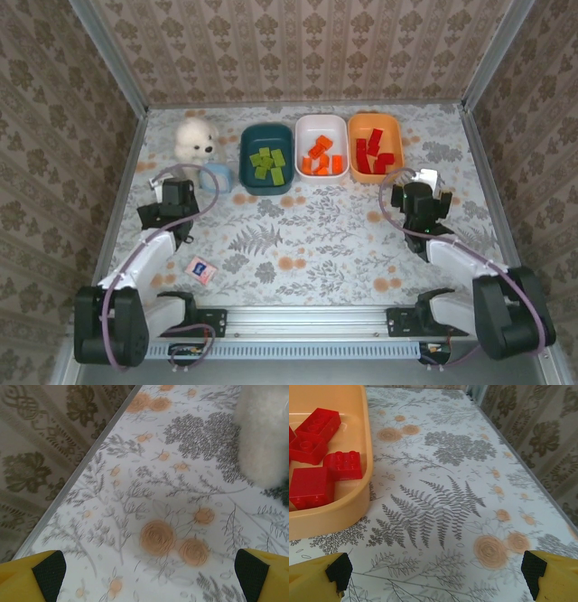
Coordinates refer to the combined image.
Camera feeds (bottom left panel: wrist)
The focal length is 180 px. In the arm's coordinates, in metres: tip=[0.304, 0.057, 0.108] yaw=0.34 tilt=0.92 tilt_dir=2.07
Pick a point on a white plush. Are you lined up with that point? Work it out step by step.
White plush: pixel (266, 435)
Where the gripper would land, going straight down: (169, 568)
Error right in the picture ≈ 0.098 m
Error up in the picture ≈ 0.100 m
Picture right, in the arm's axes = (cos(yaw), sin(yaw)) = (cos(0.34), sin(0.34)) = (0.943, 0.333)
Picture up, in the arm's axes = (-sin(yaw), cos(yaw)) = (-0.333, 0.943)
Move = error right · picture right + error up · picture up = 0.098 · (0.943, 0.333) + 0.100 · (-0.333, 0.943) = (0.059, 0.127) m
Target = tip + move = (0.304, 0.057) + (0.059, 0.127) = (0.363, 0.184) m
Length of the move = √(0.059² + 0.127²) = 0.140 m
Lined up (within 0.02 m)? 0.140 ≥ 0.02, so no
